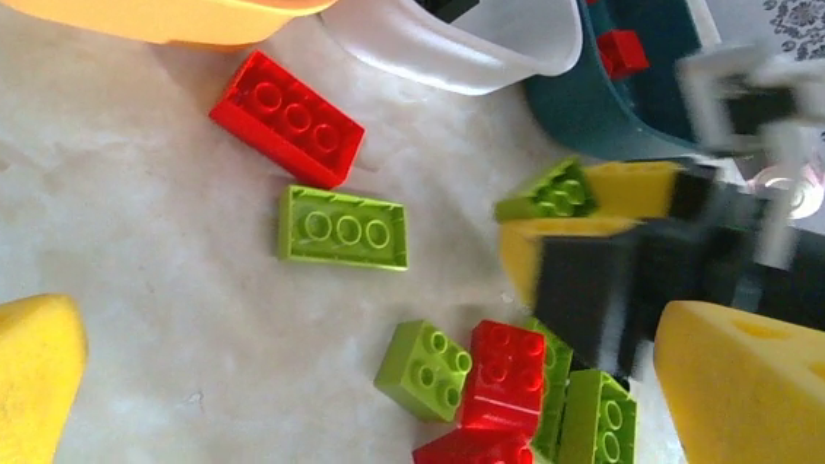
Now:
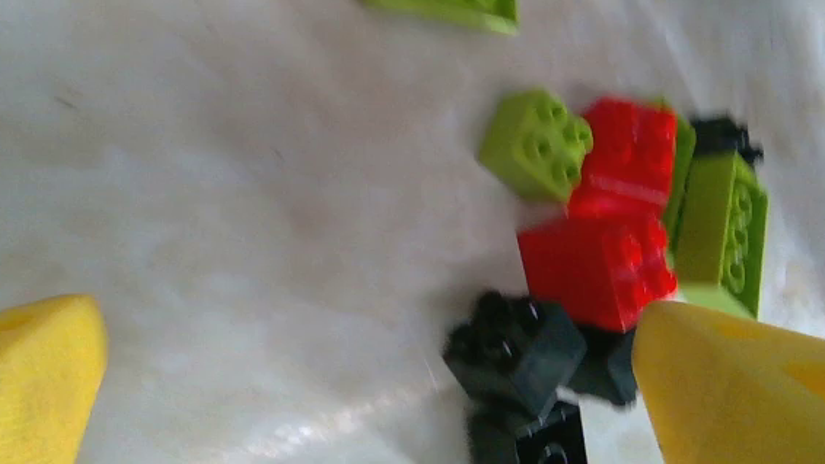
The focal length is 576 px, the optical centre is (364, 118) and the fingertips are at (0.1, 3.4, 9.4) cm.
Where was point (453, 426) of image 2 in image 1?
out of view
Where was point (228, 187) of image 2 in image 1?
[155, 429]
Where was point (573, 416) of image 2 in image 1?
out of view
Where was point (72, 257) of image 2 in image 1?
out of view
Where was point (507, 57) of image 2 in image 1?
[403, 289]
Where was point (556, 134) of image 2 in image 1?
[439, 362]
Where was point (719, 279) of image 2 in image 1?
out of view
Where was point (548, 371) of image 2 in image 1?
out of view
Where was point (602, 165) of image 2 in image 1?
[482, 387]
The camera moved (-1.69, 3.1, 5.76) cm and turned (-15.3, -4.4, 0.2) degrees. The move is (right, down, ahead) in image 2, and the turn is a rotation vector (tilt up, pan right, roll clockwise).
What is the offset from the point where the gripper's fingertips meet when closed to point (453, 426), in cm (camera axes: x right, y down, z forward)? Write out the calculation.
In image 1: out of view, so can't triangulate
Estimated depth ≈ 19.0 cm
Right of the camera ≈ 3.0 cm
Down from the camera ≈ 10.3 cm
Offset = (right, down, depth) - fingertips = (3.0, 10.3, 19.0) - (0.1, 3.4, 9.4) = (2.9, 6.9, 9.6) cm
If I closed now, would that point be between the fingertips? no
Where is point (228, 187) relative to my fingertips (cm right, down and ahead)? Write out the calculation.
In image 1: (155, 429)
Lens distortion: small
With the camera's turn undone = (155, 429) rotated by (15.3, 4.4, -0.2) degrees = (222, 248)
Shift in y = 248 - 187 = 61 px
Pixels from centre = 248 - 118 = 130 px
Depth = (focal length × move down - pixels from centre × move ahead) / shift = (576 × 3.1 - 130 × 5.76) / 61 = (1785.6 - 748.8) / 61 = 1036.8 / 61 = 17.0 cm
Right of the camera = (x - centre x) × depth / focal length = (228 - 364) × 17.0 / 576 = -4.0 cm
Down from the camera = (y - centre y) × depth / focal length = (187 - 118) × 17.0 / 576 = 2.0 cm
Offset = (right, down, depth) - fingertips = (-4.0, 2.0, 17.0) - (0.1, 3.4, 9.4) = (-4.1, -1.4, 7.6) cm
If I closed now, would that point be between the fingertips? no
